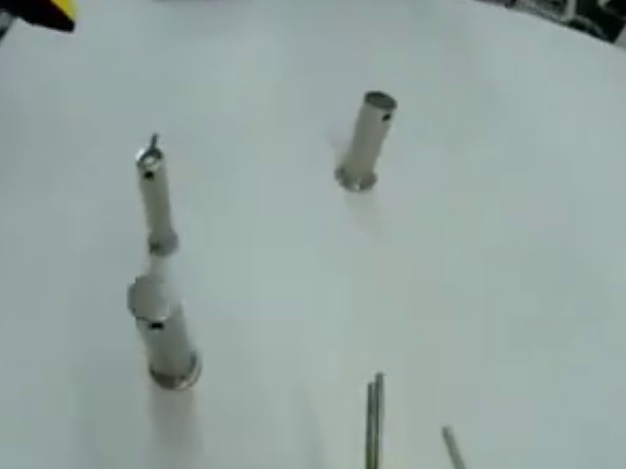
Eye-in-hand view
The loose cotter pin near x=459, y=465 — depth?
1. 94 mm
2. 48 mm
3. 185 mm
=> 3. 185 mm
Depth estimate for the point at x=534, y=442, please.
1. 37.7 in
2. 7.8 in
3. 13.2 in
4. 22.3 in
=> 2. 7.8 in
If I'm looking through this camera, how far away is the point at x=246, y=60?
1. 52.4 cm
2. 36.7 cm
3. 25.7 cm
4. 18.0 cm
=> 2. 36.7 cm
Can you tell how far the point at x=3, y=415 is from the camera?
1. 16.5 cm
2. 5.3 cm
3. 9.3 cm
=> 1. 16.5 cm
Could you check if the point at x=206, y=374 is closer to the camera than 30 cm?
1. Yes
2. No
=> 1. Yes
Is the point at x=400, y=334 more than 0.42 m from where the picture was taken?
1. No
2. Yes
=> 1. No
